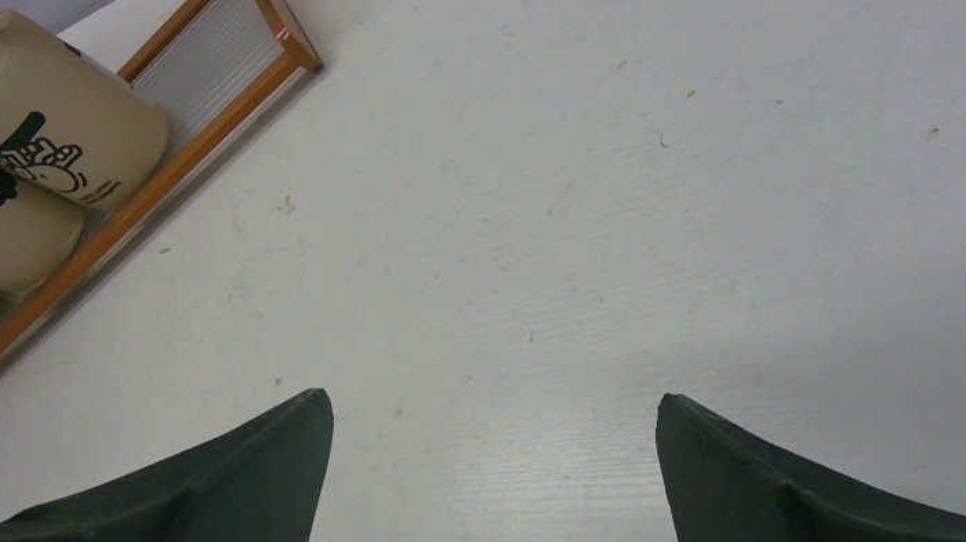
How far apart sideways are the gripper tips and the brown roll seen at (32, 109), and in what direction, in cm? 31.0 cm to the left or so.
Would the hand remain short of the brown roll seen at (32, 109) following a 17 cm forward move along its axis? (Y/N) Y
